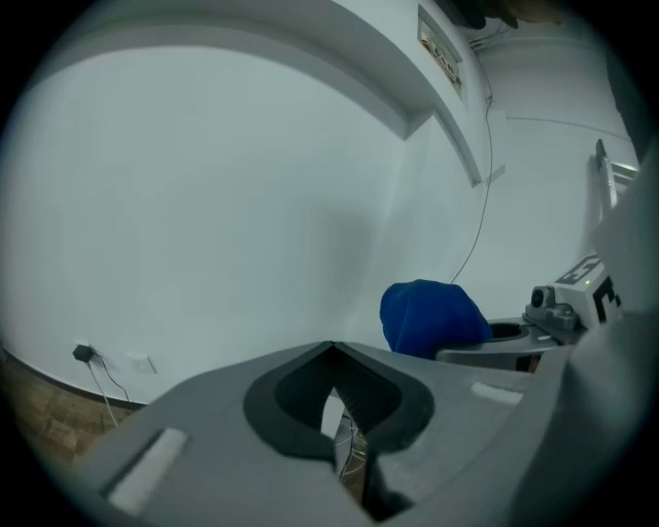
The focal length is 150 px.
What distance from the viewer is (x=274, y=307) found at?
458 millimetres

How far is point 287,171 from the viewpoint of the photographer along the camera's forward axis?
355 mm

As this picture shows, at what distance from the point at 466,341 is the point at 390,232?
0.524 m

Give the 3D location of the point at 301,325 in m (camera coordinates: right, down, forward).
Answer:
(-0.105, 0.224, 0.535)

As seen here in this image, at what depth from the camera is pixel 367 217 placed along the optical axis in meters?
0.530

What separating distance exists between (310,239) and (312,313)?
269 mm

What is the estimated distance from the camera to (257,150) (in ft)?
0.991

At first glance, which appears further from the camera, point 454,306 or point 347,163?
point 347,163

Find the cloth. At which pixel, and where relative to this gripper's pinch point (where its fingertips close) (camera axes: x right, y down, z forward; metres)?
(431,314), offset (0.079, -0.010, 0.005)

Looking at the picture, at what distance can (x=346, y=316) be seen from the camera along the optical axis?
0.643 metres

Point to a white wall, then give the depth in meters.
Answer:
(207, 207), 0.289 meters

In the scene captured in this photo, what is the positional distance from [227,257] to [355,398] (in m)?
0.397

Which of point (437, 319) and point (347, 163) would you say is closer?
point (437, 319)

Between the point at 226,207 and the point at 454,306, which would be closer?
the point at 454,306

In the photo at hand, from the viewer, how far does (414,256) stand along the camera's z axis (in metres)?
0.627

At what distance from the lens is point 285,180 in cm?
36.1

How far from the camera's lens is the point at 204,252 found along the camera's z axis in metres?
0.314

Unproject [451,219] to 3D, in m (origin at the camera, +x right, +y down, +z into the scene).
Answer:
(0.640, -0.234, 0.682)

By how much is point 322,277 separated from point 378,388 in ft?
1.501
